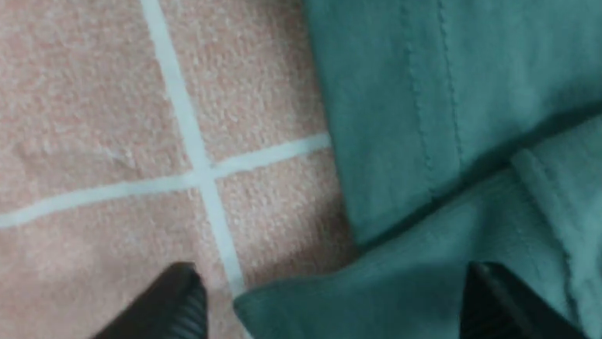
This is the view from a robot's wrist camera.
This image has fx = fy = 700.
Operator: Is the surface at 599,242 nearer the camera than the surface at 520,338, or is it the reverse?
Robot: surface at 520,338
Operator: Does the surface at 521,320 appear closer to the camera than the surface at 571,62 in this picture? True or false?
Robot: True
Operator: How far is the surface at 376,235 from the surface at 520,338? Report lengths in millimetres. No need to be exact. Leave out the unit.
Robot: 38
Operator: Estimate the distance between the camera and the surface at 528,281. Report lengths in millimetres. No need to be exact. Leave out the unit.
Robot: 122
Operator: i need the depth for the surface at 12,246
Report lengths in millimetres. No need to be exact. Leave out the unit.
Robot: 122
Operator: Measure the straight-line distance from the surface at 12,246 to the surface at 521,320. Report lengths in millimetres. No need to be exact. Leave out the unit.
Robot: 84
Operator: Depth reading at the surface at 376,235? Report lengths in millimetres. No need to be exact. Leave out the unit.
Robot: 124
